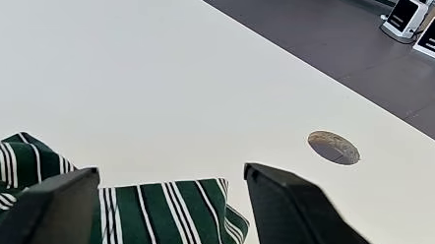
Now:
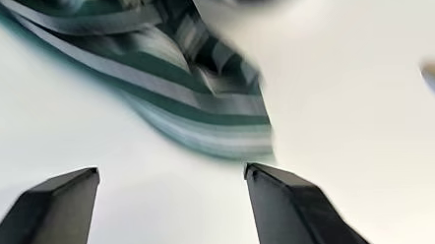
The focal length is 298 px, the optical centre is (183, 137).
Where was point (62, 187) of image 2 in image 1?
on the gripper
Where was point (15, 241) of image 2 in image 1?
on the gripper
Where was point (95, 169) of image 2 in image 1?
on the gripper
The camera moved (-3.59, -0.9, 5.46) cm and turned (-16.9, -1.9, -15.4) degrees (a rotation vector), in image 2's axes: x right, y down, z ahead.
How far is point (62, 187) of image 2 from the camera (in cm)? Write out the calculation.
Same point in image 1: it moves with the camera, so can't triangulate
Estimated depth ~ 7.7 cm
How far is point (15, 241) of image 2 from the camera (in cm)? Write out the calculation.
Same point in image 1: it moves with the camera, so can't triangulate
Estimated depth ~ 6.0 cm
